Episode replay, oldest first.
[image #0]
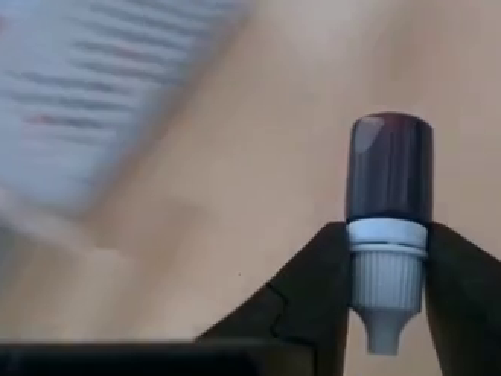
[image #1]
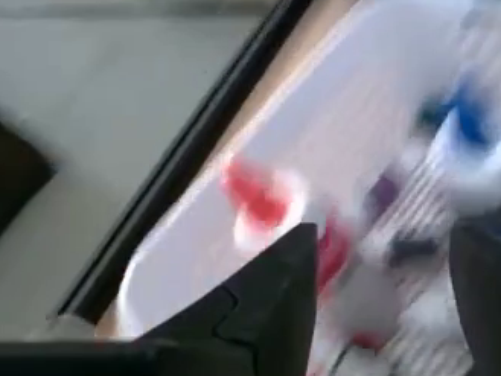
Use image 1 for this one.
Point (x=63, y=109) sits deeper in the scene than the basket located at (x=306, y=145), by 237 centimeters.
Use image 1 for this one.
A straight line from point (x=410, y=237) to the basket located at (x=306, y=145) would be 7 centimeters long.
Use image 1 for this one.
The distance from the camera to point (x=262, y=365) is 6 centimeters.
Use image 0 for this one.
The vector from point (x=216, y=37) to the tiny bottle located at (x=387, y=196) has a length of 22 centimeters.
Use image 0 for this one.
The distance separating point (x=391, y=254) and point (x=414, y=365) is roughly 6 centimeters.
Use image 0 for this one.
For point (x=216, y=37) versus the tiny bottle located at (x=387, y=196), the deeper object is point (x=216, y=37).
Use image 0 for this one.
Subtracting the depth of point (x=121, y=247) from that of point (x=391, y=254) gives -14 centimeters.
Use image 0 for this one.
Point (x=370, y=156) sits 10 centimeters from the camera.
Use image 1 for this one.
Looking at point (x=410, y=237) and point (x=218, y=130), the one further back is point (x=218, y=130).
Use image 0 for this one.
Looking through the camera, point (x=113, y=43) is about 27 centimeters away.
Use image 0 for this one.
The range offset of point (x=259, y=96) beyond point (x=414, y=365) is 11 centimeters.
